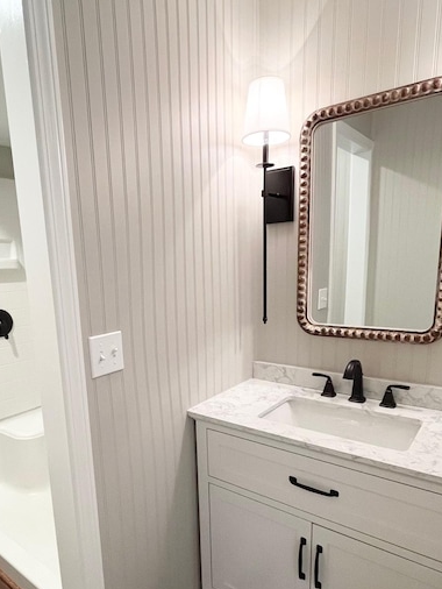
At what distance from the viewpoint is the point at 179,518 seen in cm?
143

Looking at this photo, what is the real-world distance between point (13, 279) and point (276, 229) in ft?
5.76

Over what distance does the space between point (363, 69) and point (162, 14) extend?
2.34ft

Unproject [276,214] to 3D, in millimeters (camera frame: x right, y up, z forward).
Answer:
(217, 310, 1758)

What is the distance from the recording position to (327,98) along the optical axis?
1.66 meters

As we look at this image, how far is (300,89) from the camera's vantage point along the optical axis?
5.61ft

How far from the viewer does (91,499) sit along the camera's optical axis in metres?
1.06

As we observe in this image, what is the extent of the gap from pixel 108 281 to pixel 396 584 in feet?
3.87

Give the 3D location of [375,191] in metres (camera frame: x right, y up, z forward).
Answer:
(0.55, 0.35, 1.59)

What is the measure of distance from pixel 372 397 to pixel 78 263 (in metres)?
1.20

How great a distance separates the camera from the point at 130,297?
1.22 meters

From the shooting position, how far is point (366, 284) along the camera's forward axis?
1608 millimetres

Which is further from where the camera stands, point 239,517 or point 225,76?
point 225,76

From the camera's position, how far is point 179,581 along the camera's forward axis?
1422 mm

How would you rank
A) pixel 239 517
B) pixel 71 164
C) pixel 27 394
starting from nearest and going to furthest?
pixel 71 164
pixel 239 517
pixel 27 394

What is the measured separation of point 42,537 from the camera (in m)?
1.93

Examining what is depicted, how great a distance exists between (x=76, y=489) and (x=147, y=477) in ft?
0.99

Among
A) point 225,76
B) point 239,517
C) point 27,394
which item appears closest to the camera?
point 239,517

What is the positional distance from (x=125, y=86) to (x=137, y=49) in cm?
13

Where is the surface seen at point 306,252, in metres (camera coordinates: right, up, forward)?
(0.34, 0.15, 1.72)

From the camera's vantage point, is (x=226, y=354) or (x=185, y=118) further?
(x=226, y=354)

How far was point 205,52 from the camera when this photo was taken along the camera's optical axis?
1.52 meters

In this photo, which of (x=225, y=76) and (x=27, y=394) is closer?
(x=225, y=76)
